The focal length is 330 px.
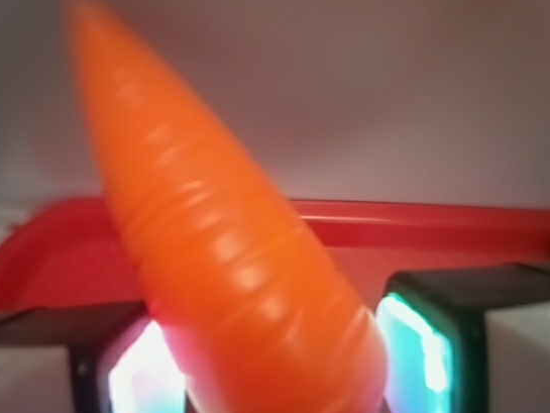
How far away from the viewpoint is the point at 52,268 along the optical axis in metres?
0.16

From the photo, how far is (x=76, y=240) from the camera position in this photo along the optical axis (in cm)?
16.2

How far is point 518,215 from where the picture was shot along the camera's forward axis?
16.5 centimetres

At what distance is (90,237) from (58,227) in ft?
0.05

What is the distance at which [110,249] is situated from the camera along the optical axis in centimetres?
16.2

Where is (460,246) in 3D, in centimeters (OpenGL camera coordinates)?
(9.5, -2.1, -16.6)

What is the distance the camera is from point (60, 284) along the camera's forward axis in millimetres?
155

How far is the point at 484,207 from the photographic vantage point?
0.17 meters

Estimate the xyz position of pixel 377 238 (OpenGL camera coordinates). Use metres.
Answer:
(0.051, -0.016, -0.163)

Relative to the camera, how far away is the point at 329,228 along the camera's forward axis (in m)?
0.16

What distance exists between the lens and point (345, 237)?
0.531ft

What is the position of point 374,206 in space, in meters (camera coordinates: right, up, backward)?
(0.049, 0.000, -0.164)

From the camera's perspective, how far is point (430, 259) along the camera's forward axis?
0.16 metres
